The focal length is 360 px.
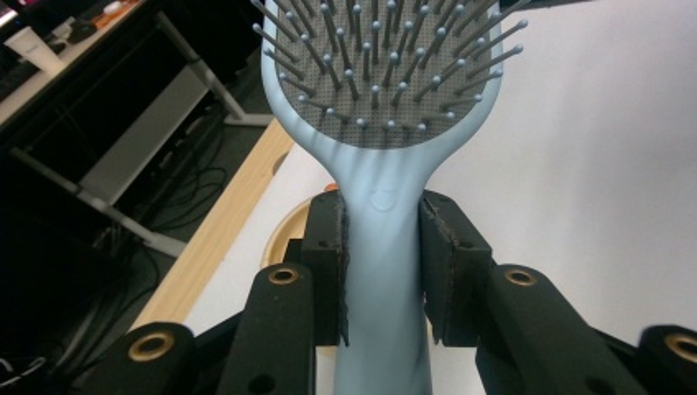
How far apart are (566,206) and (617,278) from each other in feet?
0.203

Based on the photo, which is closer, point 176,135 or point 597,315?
point 597,315

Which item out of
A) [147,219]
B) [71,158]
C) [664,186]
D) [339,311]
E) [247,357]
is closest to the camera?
[247,357]

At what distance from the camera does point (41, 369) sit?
1.258m

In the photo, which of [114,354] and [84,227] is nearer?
[114,354]

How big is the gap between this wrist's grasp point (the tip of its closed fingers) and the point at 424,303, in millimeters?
33

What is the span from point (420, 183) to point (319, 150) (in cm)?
2.7

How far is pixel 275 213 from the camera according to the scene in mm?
394

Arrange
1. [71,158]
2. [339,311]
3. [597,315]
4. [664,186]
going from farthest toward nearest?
1. [71,158]
2. [664,186]
3. [597,315]
4. [339,311]

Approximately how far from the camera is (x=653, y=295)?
0.219 meters

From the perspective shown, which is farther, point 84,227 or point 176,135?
point 176,135

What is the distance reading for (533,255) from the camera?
0.260 metres

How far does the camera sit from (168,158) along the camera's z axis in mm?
2000

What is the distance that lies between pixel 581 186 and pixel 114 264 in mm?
1464

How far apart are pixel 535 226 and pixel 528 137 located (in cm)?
9.2

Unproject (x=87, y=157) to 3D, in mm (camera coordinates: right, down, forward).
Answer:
(-1068, -166, 1450)

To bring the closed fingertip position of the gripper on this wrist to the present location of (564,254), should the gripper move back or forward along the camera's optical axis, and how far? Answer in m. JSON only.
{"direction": "forward", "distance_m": 0.139}

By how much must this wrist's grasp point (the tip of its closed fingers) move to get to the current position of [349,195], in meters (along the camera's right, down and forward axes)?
(-0.009, -0.008, -0.021)

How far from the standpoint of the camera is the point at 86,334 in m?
1.437

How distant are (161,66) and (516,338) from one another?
1.853 meters

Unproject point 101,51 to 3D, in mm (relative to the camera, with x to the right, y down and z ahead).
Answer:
(-706, -416, 1010)

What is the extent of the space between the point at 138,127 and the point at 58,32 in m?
0.456

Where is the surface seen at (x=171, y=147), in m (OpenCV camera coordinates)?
(-1.000, -0.285, 2.012)

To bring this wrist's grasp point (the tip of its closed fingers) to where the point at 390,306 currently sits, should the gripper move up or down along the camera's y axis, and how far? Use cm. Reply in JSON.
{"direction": "down", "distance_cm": 1.9}

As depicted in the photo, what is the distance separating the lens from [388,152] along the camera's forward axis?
0.091m

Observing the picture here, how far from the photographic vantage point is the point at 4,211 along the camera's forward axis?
101.4 centimetres

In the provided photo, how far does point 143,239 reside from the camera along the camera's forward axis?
5.085 feet
